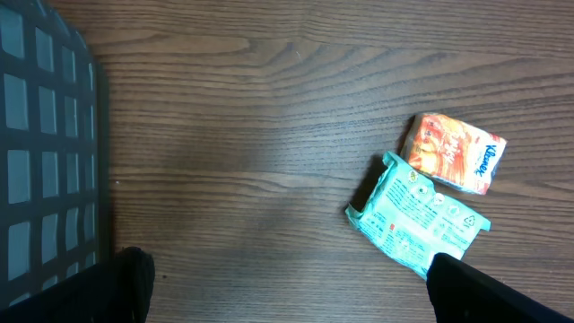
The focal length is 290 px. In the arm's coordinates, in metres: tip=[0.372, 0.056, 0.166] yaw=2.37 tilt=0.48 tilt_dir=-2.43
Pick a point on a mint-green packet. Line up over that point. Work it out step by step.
Mint-green packet: at (415, 222)
Going straight down, the gripper lands at: (277, 204)
Error right in the image ≈ 0.119 m
Error up in the image ≈ -0.014 m
Image right, in the arm's axes = (cos(yaw), sin(yaw)) = (cos(2.37), sin(2.37)) = (-0.717, 0.697)
Image up, in the arm's axes = (-sin(yaw), cos(yaw)) = (-0.697, -0.717)
Move = error right × image right + error up × image up = 0.119 × (-0.717, 0.697) + (-0.014) × (-0.697, -0.717) = (-0.076, 0.093) m
Goal = tip + move = (0.372, 0.056) + (-0.076, 0.093) = (0.296, 0.149) m
Distance to move = √((-0.076)² + 0.093²) = 0.120 m
Lined up already (within 0.02 m)? 0.120 ≥ 0.02, so no
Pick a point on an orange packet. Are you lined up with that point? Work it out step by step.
Orange packet: at (451, 151)
Going straight down, the gripper lands at: (277, 204)
Error right in the image ≈ 0.149 m
Error up in the image ≈ 0.049 m
Image right, in the arm's axes = (cos(yaw), sin(yaw)) = (cos(2.37), sin(2.37)) = (-0.717, 0.697)
Image up, in the arm's axes = (-sin(yaw), cos(yaw)) = (-0.697, -0.717)
Move = error right × image right + error up × image up = 0.149 × (-0.717, 0.697) + 0.049 × (-0.697, -0.717) = (-0.141, 0.069) m
Goal = tip + move = (0.372, 0.056) + (-0.141, 0.069) = (0.231, 0.125) m
Distance to move = √((-0.141)² + 0.069²) = 0.157 m
Lined up (within 0.02 m)? 0.157 ≥ 0.02, so no
